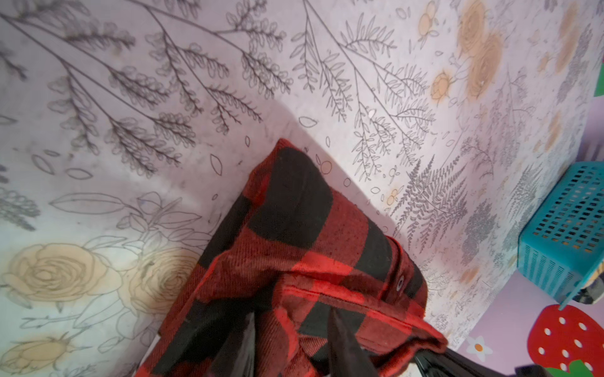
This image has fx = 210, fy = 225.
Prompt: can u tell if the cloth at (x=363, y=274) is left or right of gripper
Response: right

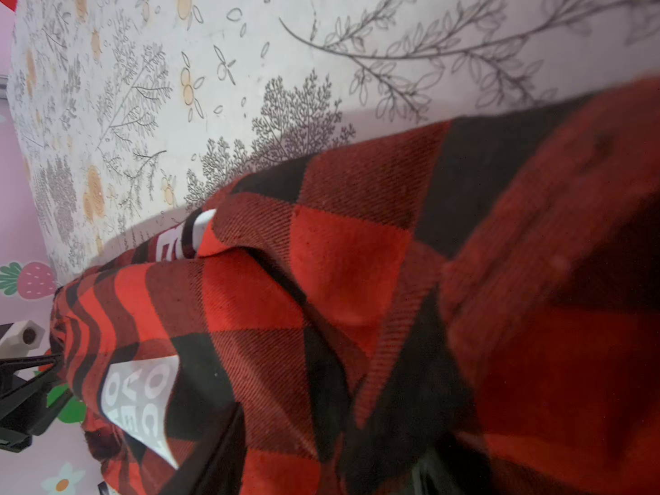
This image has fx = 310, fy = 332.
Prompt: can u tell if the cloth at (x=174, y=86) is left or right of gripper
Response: left

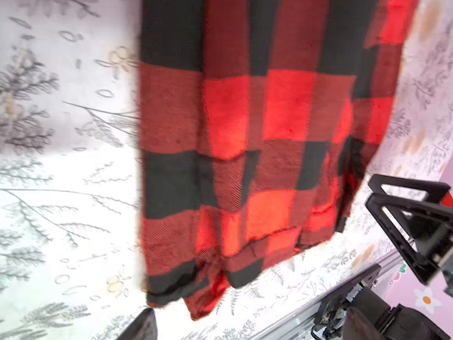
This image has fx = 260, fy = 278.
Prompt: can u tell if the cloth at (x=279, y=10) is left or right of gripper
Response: right

